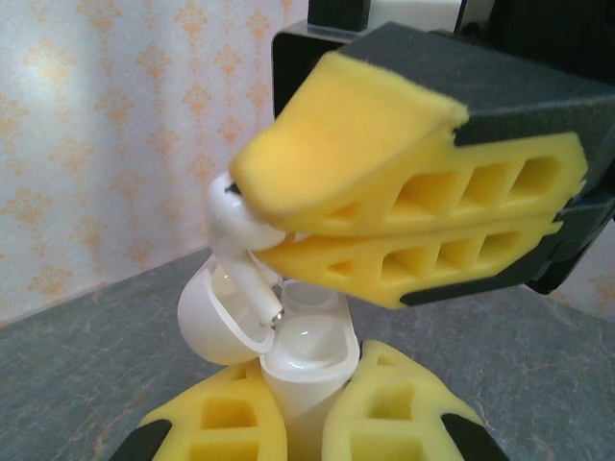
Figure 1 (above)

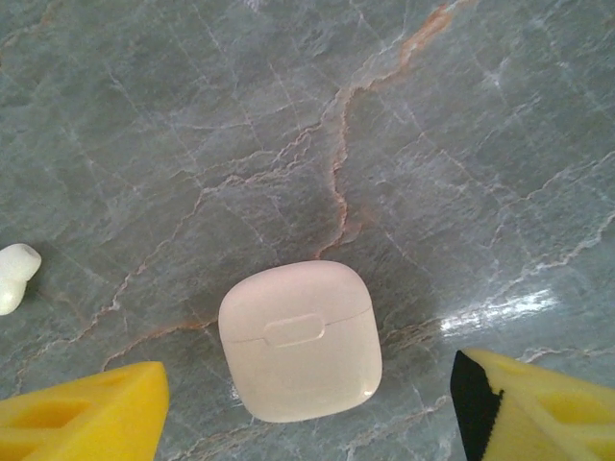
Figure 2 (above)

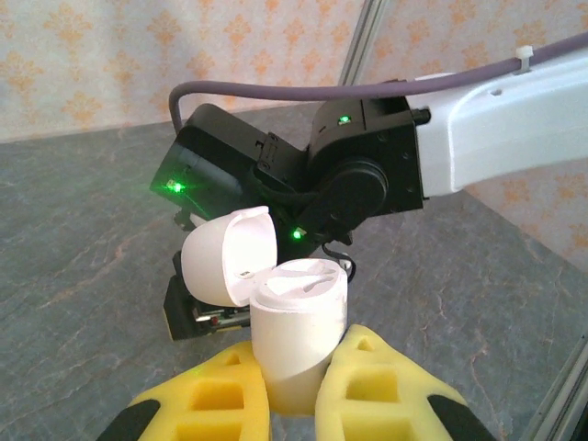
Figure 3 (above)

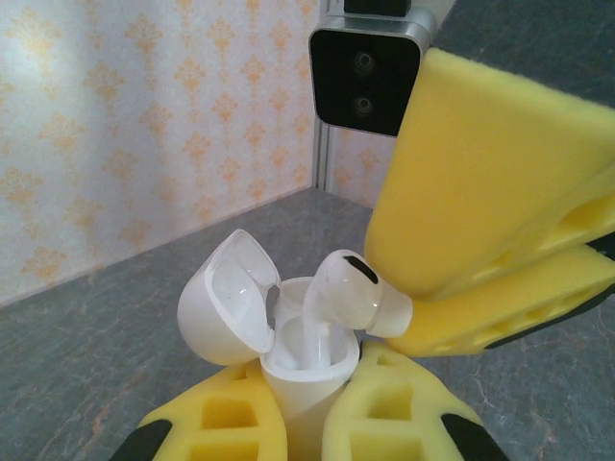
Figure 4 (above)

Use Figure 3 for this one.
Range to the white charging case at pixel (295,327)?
It's 0.072 metres away.
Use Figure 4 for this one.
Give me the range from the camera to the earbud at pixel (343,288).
Estimated at 0.076 metres.
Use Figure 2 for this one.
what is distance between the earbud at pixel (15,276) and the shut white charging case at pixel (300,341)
Best guess: 0.093 metres.
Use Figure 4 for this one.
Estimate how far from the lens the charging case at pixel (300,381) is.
It's roughly 0.069 metres from the lens.
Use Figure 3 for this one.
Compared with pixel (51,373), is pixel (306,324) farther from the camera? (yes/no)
No
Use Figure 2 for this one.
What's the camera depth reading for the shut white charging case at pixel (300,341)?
I'd say 0.104 metres.
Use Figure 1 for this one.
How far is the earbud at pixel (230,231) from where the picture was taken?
Its depth is about 0.064 metres.
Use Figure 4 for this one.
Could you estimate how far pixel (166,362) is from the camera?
That's 0.458 metres.
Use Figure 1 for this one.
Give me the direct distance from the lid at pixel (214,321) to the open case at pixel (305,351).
Straight line: 0.022 metres.
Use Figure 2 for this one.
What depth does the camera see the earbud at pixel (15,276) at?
It's 0.118 metres away.
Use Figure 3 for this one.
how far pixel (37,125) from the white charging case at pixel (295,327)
0.650 metres or so.
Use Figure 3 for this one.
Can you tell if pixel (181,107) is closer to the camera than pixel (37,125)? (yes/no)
No
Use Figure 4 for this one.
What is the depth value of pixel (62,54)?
0.497 metres.
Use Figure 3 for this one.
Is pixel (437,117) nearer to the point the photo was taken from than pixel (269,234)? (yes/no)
No
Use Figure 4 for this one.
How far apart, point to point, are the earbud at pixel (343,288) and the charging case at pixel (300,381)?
0.019 metres or so.
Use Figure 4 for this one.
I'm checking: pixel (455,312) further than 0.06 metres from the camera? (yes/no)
Yes
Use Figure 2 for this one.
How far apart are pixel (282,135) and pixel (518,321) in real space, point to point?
approx 0.097 metres
